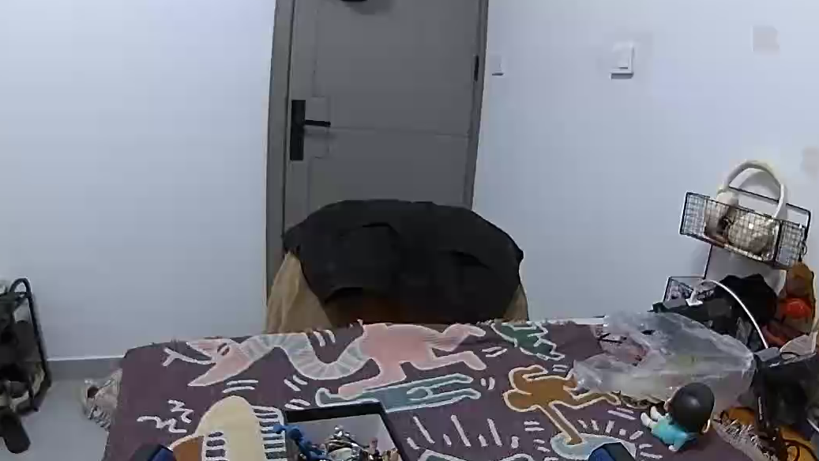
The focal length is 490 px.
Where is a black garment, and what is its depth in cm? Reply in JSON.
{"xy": [447, 266], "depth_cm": 96.3}
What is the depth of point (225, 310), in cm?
195.5
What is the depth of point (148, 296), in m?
1.821
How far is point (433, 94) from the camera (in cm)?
187.2
